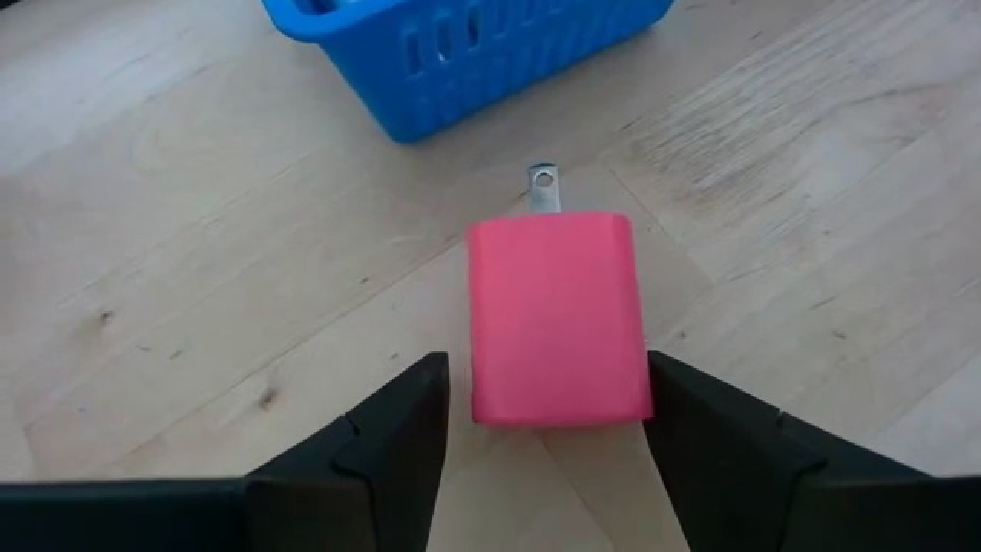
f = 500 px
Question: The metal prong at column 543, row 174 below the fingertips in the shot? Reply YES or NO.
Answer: NO.

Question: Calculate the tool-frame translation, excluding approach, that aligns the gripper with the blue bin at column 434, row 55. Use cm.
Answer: Aligning the claw with the blue bin at column 434, row 55 in the tool frame takes 2.3 cm left and 6.5 cm up.

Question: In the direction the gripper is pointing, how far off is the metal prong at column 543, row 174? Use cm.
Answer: About 3.8 cm along the axis.

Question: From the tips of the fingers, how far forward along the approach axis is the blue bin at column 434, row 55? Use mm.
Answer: Something like 21 mm.

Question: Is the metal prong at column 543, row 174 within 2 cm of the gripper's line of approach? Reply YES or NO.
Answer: NO

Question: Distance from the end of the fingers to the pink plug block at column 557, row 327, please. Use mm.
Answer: About 25 mm from the pink plug block at column 557, row 327.

